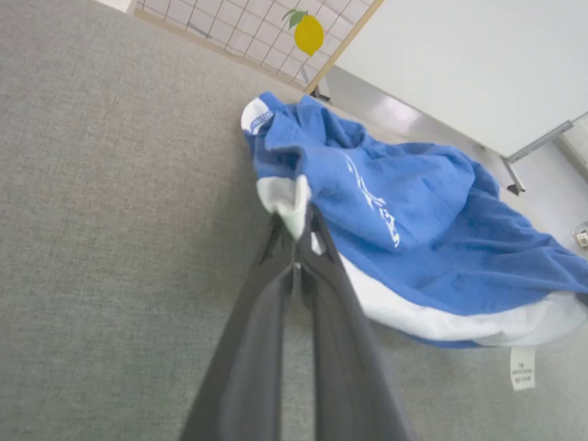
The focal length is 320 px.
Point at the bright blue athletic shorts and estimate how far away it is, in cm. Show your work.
Location: (425, 229)
Opposite edges: (252, 99), (547, 342)
Size in pixels = sqrt((547 - 252)**2 + (342 - 99)**2) = 382 px
Real size ~ 25.5 cm
Depth = focal length * real size / size in pixels = 320 * 25.5 / 382 = 21.4 cm
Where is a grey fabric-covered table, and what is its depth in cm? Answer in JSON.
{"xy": [28, 216], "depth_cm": 14.4}
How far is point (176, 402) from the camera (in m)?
0.14
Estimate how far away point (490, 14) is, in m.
0.95
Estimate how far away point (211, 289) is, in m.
0.17
